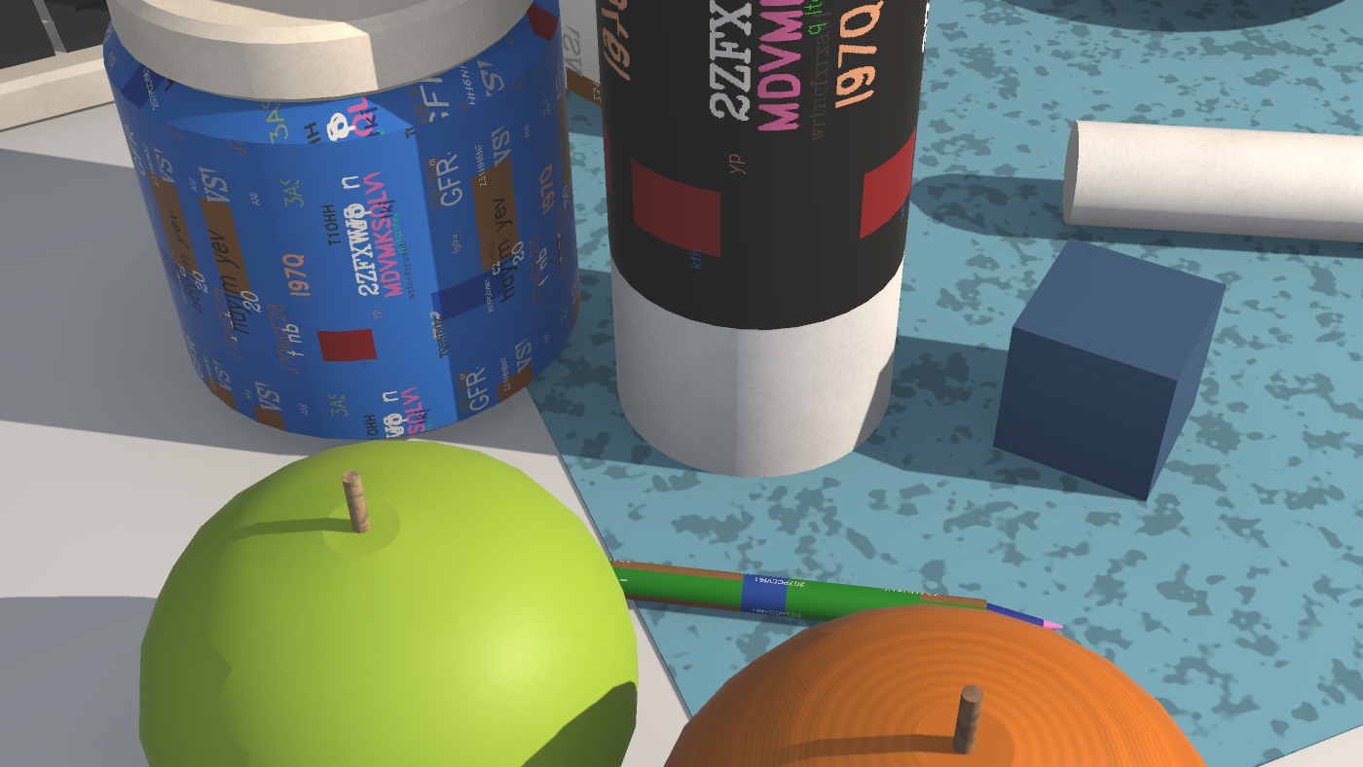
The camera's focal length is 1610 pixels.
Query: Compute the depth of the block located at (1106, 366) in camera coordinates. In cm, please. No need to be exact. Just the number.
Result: 31
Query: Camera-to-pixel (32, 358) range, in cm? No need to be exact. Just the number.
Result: 36
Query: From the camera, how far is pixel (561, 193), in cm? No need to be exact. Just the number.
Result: 33
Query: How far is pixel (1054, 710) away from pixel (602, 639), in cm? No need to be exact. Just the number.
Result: 7
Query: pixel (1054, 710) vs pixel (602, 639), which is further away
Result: pixel (602, 639)
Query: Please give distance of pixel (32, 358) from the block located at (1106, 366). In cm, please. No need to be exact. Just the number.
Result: 24
